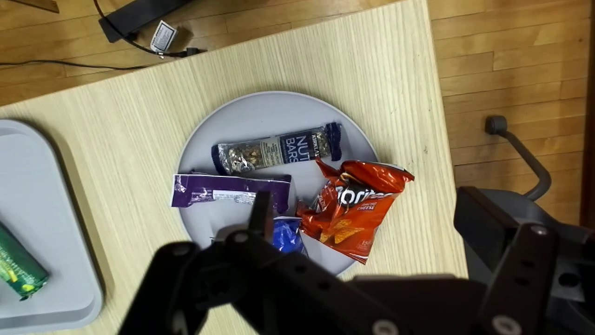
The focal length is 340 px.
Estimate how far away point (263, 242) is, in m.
0.11
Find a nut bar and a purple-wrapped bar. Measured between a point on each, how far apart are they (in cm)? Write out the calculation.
Nut bar: at (302, 145), depth ≈ 40.3 cm
Purple-wrapped bar: at (199, 187), depth ≈ 41.1 cm
Gap in the image plane ≈ 13.5 cm
Depth gap = 41.1 - 40.3 = 0.8 cm
Straight-line distance = √(gap in the image plane² + depth gap²) = √(13.5² + 0.8²) = 13.5 cm
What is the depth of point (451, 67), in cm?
106.5
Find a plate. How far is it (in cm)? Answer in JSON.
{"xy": [263, 114], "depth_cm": 41.5}
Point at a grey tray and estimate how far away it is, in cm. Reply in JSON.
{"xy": [38, 217], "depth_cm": 46.6}
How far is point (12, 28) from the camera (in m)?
1.12
